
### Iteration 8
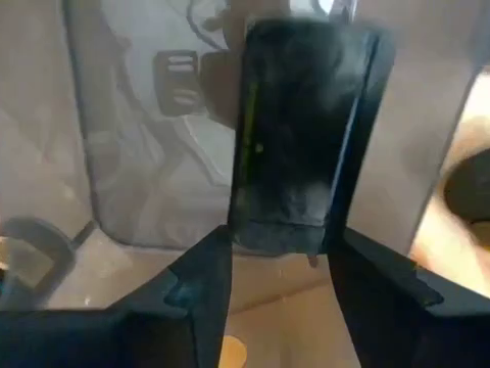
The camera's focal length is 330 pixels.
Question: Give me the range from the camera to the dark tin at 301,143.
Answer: It's roughly 7.5cm from the lens.

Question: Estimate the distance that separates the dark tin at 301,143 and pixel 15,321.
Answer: Roughly 6.0cm in a straight line.


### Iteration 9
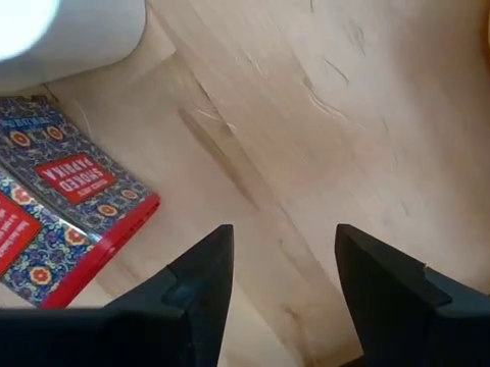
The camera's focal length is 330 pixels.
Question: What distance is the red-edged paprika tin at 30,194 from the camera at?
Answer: Somewhere near 11.8cm.

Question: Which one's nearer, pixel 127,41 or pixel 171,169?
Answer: Pixel 127,41 is the nearer one.

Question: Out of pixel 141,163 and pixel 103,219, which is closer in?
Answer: It's pixel 103,219.

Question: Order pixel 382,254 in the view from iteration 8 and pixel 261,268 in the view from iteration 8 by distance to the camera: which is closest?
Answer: Pixel 382,254 in the view from iteration 8 is the nearer one.

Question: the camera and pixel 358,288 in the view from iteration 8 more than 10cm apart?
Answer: nope


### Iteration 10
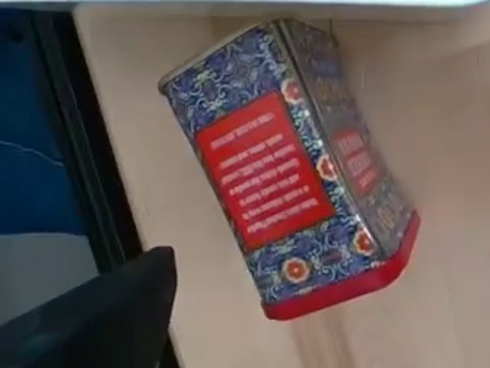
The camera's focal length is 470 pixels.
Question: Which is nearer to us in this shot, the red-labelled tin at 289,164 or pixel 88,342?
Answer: Should be pixel 88,342.

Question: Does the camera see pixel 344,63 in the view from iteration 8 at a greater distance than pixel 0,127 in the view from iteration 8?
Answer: nope

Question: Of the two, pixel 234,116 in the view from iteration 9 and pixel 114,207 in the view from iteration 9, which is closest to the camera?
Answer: Going with pixel 114,207 in the view from iteration 9.

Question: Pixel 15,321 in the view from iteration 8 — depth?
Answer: It's about 3.5cm away.

